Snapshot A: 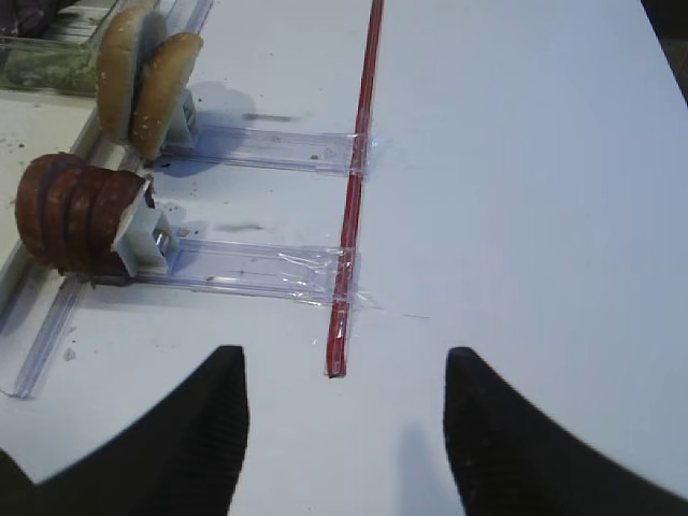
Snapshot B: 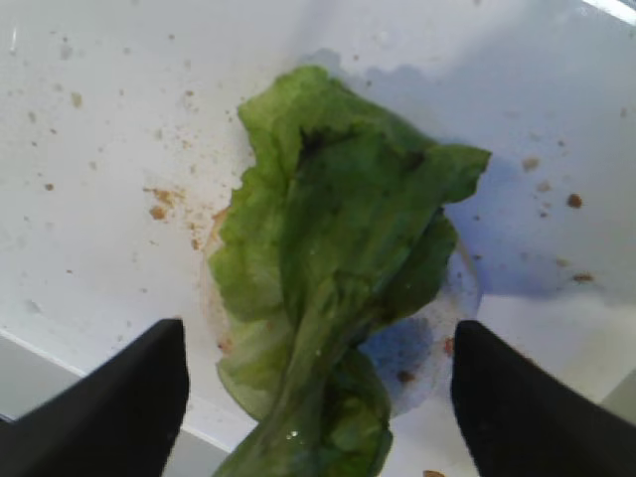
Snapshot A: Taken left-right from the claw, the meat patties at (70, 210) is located 5.8 in to the left.
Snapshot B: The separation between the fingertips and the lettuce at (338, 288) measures 0.9 in.
